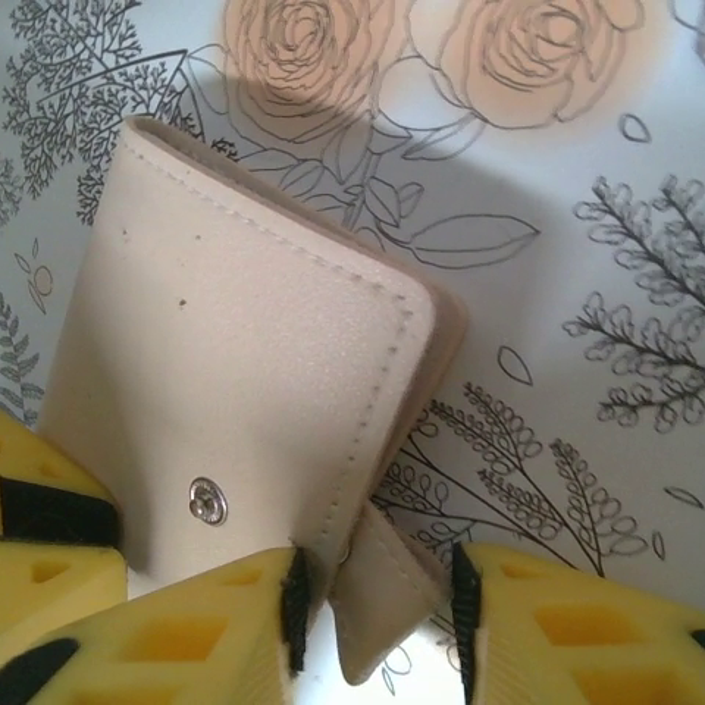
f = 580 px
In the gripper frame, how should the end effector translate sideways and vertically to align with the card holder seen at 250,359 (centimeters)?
left: 2.0cm, then up: 3.5cm
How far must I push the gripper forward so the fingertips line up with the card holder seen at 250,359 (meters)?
roughly 0.008m
